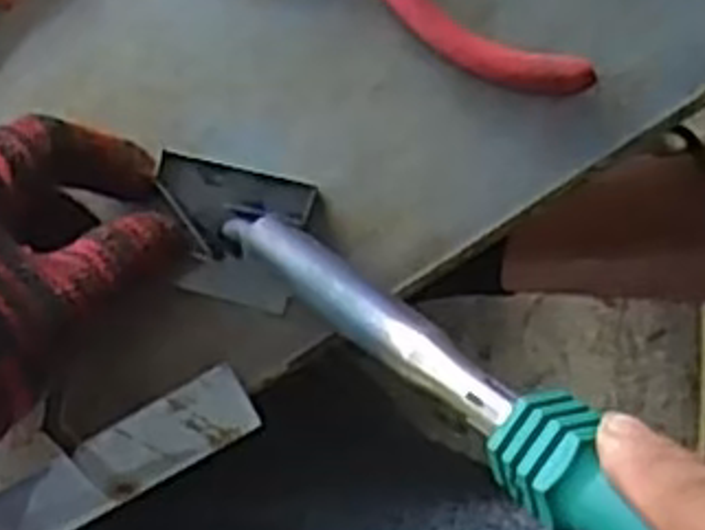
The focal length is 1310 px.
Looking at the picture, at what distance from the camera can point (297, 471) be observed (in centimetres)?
52.0

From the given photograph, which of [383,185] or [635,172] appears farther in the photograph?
[635,172]

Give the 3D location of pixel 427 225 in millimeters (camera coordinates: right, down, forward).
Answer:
(25, -14, 464)

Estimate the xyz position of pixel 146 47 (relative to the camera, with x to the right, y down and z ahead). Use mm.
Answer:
(-74, -79, 470)

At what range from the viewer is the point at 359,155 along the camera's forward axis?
0.465 metres

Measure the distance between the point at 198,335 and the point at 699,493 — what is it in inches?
8.99

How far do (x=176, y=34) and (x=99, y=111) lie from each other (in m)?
0.039

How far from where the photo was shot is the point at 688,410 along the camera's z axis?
1.236m

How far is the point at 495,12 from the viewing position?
470 millimetres

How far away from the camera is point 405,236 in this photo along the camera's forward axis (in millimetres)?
464

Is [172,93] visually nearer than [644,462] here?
No

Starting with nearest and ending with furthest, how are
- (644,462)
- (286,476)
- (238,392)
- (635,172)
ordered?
(644,462) → (238,392) → (286,476) → (635,172)

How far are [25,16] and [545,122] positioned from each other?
0.188 meters

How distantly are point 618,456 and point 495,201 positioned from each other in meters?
0.169

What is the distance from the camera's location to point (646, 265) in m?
0.714

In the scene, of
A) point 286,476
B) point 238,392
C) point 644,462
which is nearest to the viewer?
point 644,462

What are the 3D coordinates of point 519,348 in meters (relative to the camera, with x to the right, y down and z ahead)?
(0.149, 0.076, 1.235)

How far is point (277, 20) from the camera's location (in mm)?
465

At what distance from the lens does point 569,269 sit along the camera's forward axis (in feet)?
2.401

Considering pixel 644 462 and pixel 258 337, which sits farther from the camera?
pixel 258 337

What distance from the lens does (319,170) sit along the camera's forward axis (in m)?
0.465

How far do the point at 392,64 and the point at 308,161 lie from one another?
1.72 inches

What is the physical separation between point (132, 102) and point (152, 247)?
67 millimetres
